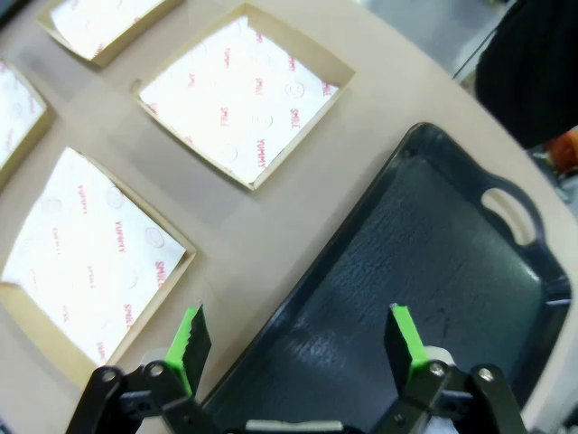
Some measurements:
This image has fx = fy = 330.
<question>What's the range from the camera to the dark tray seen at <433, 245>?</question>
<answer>Depth: 10.9 inches.</answer>
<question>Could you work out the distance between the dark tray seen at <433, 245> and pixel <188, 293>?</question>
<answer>Best guess: 8.4 inches.</answer>
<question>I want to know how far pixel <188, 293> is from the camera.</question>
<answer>Approximately 9.4 inches.</answer>
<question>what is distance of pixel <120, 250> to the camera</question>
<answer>Roughly 9.1 inches from the viewpoint.</answer>
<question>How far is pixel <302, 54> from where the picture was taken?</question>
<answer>Approximately 11.1 inches.</answer>
